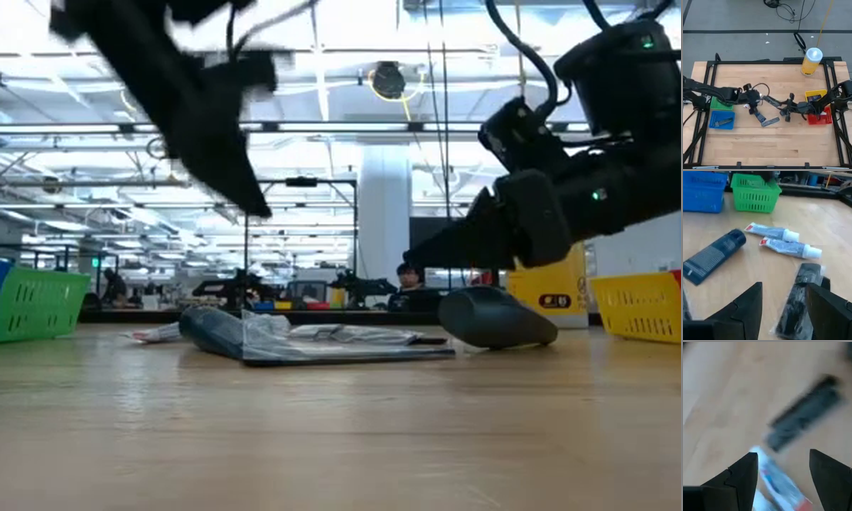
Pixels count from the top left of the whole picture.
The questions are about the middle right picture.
Report the depth value at the dark blue tube at (710, 257).
A. 34.9 cm B. 57.3 cm C. 21.2 cm D. 12.9 cm
-> C
The dark wrapped packet at (799, 300) is the target. How far do I shift sideways and vertically to align?
A. left by 2.5 cm, up by 5.3 cm B. right by 2.5 cm, up by 5.3 cm C. right by 2.5 cm, down by 5.3 cm D. left by 2.5 cm, down by 5.3 cm
-> C
Gripper needs to go left or right to reach the dark blue tube at (710, 257)?
A. right B. left
-> B
Need depth of the dark wrapped packet at (799, 300) from the camera.
A. 6.2 cm B. 12.9 cm C. 18.7 cm D. 8.9 cm
-> C
